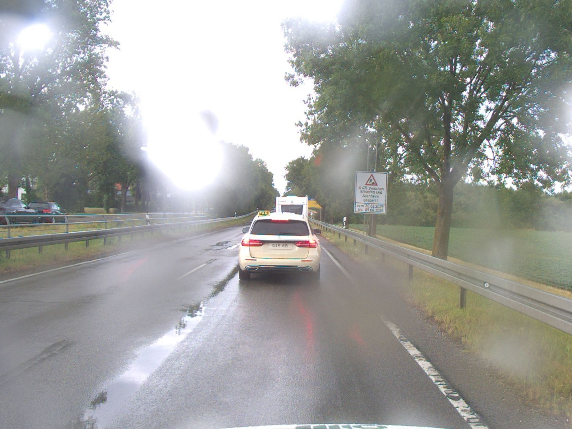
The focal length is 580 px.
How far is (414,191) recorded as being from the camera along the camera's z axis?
130 feet

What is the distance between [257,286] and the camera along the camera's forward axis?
39.2ft

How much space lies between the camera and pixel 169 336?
283 inches

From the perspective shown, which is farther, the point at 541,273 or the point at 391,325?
the point at 541,273

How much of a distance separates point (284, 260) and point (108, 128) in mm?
66543

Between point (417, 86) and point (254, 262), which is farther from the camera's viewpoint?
point (417, 86)

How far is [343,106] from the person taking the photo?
18.7m

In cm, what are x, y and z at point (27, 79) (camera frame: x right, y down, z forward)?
(-2179, -1082, 4966)

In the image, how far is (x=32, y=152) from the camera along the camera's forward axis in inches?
1913

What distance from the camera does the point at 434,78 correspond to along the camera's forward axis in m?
16.9

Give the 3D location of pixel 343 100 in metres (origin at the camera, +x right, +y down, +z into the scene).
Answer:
(1.85, -3.52, 18.61)

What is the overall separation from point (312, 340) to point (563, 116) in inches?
519

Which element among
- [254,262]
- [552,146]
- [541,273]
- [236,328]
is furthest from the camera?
[541,273]

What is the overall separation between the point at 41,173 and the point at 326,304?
170 ft

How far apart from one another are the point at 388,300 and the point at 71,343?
5.50 metres

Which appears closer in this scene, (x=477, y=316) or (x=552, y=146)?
(x=477, y=316)

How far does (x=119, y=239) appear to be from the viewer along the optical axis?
25.5 m

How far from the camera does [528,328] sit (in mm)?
7435

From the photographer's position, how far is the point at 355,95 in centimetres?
1884

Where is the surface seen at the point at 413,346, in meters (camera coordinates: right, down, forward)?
(1.50, 1.48, 6.73)

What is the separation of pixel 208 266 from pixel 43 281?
480cm

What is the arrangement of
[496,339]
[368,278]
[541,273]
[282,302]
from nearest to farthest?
1. [496,339]
2. [282,302]
3. [368,278]
4. [541,273]

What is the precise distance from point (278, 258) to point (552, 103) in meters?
9.84
